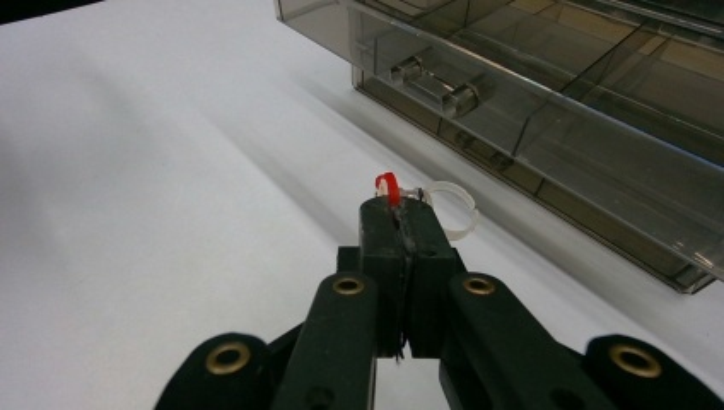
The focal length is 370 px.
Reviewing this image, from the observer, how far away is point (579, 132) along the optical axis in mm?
110

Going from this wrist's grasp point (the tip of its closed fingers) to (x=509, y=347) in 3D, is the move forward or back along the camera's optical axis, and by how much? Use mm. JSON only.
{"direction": "back", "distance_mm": 58}

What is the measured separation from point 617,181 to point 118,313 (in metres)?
0.202

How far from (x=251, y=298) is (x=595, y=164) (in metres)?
0.146

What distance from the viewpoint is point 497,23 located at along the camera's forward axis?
0.631ft

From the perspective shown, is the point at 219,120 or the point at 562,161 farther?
the point at 219,120

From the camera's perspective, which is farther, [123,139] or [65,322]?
[123,139]

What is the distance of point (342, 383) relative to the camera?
0.048 meters

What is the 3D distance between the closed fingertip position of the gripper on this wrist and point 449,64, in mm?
64

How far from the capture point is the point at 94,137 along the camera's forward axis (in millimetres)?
244

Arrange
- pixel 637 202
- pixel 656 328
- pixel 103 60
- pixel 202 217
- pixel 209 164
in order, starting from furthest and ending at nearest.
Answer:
pixel 103 60 → pixel 209 164 → pixel 202 217 → pixel 656 328 → pixel 637 202

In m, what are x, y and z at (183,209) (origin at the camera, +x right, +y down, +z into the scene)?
(-0.099, 0.003, 0.206)

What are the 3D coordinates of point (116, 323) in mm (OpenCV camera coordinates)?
(-109, 53, 164)

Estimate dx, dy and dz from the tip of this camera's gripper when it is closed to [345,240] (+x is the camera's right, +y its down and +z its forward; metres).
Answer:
(-0.017, 0.012, 0.081)

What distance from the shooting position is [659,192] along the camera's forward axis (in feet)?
0.335

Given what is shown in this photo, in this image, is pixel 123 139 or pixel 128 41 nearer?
pixel 123 139

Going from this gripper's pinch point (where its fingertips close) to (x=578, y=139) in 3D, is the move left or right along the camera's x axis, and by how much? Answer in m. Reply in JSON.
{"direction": "right", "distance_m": 0.057}

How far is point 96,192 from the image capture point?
0.701 ft

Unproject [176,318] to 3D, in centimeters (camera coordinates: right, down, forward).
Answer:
(-8.3, 5.1, 16.5)

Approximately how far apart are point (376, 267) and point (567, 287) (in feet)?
0.466

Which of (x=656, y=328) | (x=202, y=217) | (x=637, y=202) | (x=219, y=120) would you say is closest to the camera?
(x=637, y=202)

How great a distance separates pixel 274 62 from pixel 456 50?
217mm

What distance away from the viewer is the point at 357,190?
215mm

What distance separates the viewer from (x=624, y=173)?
0.350 feet

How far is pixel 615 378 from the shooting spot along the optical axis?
0.052 meters

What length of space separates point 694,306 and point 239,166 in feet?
0.802

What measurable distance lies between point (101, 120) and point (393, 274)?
27.2cm
